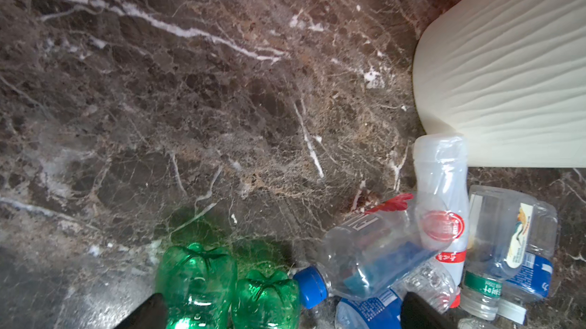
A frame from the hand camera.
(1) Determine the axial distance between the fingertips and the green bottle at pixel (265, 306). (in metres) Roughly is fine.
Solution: 0.06 m
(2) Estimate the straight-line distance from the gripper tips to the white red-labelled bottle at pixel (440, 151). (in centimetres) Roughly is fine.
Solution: 26 cm
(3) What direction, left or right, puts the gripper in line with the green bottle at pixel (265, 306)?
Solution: left
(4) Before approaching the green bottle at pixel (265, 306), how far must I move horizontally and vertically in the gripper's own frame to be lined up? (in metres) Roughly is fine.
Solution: left 0.01 m, down 0.09 m
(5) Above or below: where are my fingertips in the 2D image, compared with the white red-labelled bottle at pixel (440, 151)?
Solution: below
